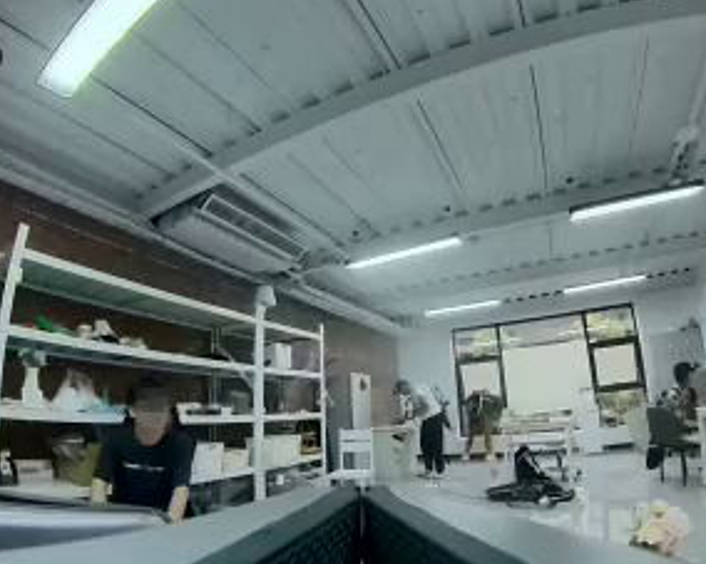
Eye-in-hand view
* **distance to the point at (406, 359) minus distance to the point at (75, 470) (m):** 4.54
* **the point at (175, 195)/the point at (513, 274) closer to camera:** point at (175, 195)
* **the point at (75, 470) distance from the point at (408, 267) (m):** 4.28
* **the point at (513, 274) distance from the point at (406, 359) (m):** 2.33
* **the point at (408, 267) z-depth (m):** 5.08
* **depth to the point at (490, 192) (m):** 3.33
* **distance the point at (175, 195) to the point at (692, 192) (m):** 4.28
